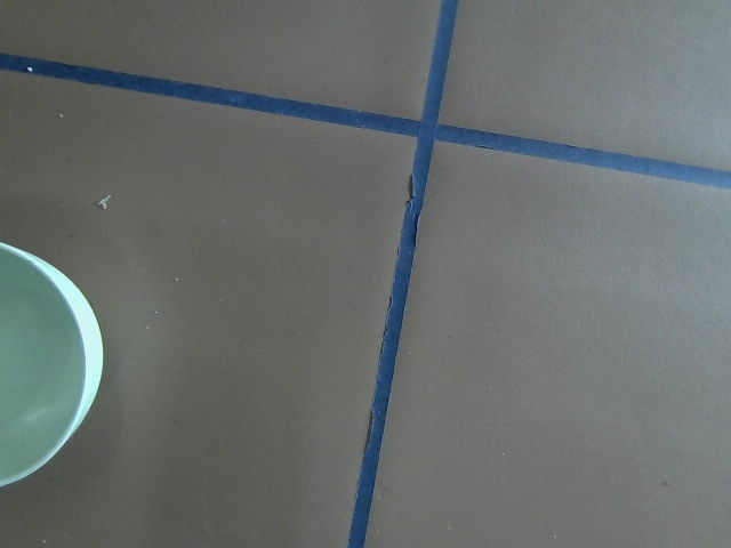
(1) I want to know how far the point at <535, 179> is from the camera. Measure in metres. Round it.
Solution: Approx. 0.33 metres.
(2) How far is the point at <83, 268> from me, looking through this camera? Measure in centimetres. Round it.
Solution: Approx. 33 centimetres.
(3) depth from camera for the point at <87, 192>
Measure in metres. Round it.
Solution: Approx. 0.33 metres.
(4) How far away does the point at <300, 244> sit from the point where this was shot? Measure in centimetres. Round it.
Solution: Approx. 33 centimetres.
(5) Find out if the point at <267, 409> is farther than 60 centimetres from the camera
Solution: No.
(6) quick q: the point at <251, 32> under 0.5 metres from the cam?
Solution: Yes.
